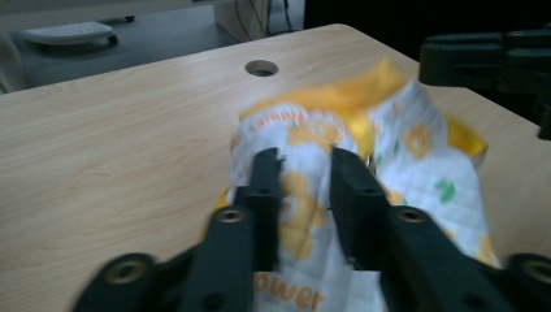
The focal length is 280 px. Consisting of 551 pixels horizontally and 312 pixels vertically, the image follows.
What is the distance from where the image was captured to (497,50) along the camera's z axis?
0.508 feet

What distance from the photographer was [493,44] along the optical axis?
15.9 centimetres

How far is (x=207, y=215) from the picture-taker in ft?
0.791

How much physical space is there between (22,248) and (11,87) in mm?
1253

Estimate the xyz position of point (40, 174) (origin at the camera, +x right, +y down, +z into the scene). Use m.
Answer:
(-0.217, 0.017, 0.258)

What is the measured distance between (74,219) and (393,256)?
0.834 ft

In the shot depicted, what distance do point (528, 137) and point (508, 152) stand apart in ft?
0.177

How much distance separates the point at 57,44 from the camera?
4.943 feet

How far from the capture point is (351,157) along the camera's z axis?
0.099 metres

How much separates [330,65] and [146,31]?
1629 mm

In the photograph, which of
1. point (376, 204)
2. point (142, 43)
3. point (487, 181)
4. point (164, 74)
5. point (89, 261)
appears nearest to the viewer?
point (376, 204)

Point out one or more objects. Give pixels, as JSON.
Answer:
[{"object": "cloth", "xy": [416, 150]}]

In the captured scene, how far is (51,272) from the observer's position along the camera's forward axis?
7.86 inches

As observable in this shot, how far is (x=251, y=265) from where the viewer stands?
54 millimetres

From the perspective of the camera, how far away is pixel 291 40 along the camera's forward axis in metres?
0.492

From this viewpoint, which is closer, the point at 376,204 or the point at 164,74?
the point at 376,204

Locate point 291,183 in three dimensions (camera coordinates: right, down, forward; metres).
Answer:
(0.006, 0.011, 0.109)

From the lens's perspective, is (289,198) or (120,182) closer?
(289,198)
